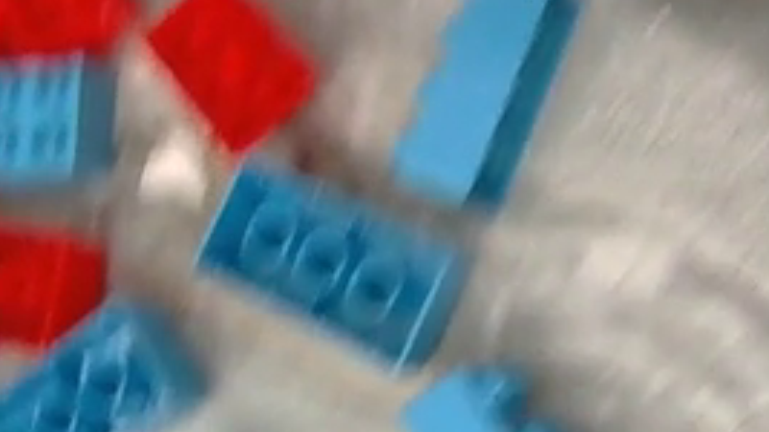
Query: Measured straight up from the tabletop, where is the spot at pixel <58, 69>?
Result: It's 0.020 meters up.
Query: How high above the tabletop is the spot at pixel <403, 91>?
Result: Its height is 0.000 meters.
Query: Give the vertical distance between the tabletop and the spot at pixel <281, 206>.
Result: It's 0.020 meters up.
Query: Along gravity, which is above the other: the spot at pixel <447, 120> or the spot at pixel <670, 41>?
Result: The spot at pixel <447, 120> is higher.
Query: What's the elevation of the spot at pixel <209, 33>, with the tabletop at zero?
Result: It's 0.022 meters up.
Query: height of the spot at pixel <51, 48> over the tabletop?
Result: It's 0.018 meters up.
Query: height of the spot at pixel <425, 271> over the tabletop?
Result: It's 0.021 meters up.
